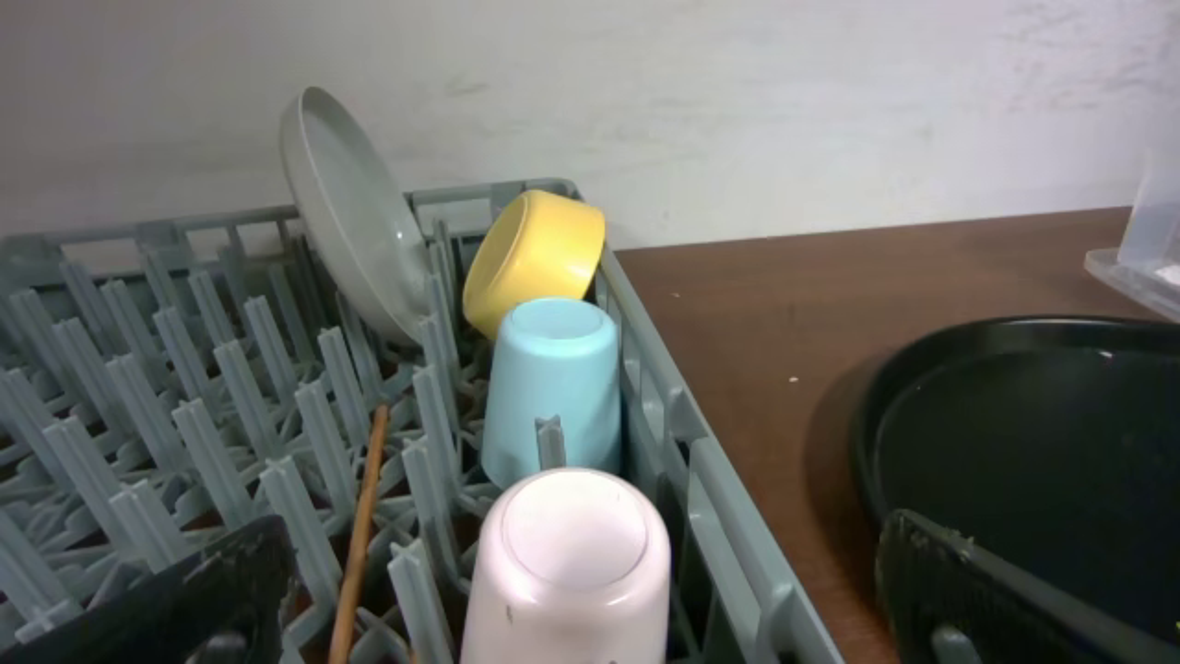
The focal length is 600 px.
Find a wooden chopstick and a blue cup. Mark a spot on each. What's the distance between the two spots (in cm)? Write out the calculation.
Wooden chopstick: pixel (358, 545), depth ≈ 28.2 cm
Blue cup: pixel (555, 360), depth ≈ 27.1 cm
Difference across the image ≈ 12.9 cm
Depth difference = 28.2 - 27.1 = 1.1 cm
Straight-line distance = sqrt(difference across the image^2 + depth difference^2) = sqrt(12.9^2 + 1.1^2) = 12.9 cm
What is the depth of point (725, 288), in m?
0.544
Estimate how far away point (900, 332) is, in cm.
46.4
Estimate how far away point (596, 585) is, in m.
0.165
